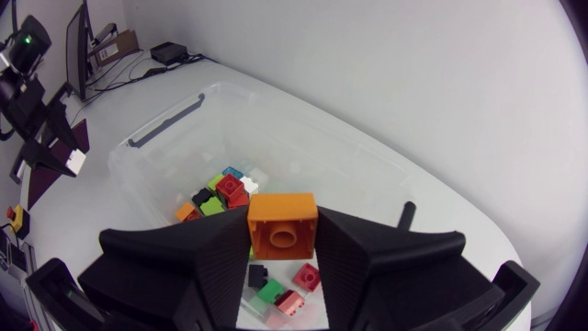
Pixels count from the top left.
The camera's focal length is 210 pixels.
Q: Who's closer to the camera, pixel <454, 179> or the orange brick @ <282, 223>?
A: orange brick @ <282, 223>
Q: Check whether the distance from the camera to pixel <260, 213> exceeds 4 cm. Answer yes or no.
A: yes
